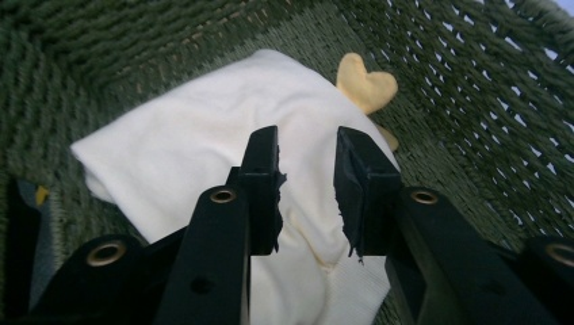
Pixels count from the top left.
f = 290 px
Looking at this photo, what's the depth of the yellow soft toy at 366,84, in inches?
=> 7.3 inches.
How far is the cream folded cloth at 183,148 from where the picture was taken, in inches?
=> 7.7 inches.
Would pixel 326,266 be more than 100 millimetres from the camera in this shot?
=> Yes.
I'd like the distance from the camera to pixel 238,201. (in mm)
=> 75 millimetres.
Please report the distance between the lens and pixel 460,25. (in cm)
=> 14.3 centimetres.
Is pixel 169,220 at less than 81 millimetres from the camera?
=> No.
